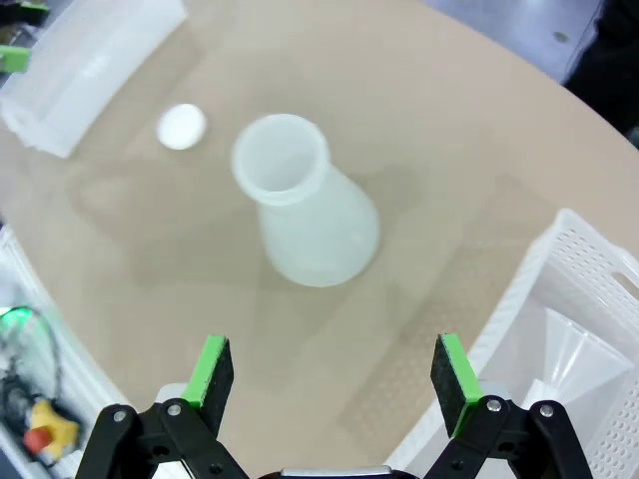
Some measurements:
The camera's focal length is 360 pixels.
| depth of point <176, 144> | 36.8 centimetres |
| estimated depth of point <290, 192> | 17.1 centimetres |
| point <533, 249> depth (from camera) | 28.3 centimetres |
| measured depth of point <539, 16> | 141.6 centimetres |
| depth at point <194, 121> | 37.0 centimetres |
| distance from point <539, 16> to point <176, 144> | 203.5 centimetres |
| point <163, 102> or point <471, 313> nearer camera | point <471, 313> |
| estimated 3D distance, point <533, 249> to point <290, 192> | 23.4 centimetres |
